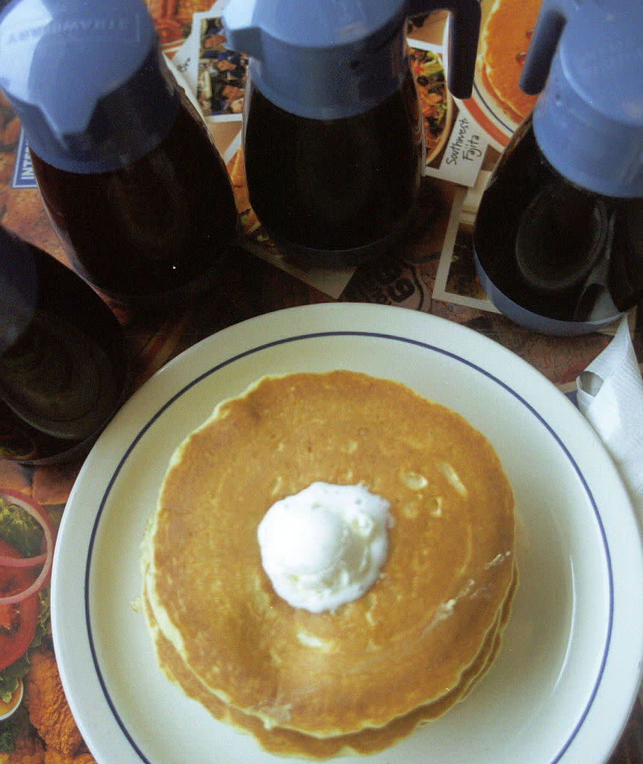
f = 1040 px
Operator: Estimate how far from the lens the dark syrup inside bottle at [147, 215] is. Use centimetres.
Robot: roughly 41.6 cm
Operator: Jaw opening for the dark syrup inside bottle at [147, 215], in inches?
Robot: roughly 2.8 in
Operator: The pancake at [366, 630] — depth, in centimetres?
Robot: roughly 39.2 cm
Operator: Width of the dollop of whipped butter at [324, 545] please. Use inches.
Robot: roughly 2.1 in
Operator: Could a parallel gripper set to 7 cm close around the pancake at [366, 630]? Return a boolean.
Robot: false
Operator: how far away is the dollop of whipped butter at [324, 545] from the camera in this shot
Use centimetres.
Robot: roughly 38.3 cm
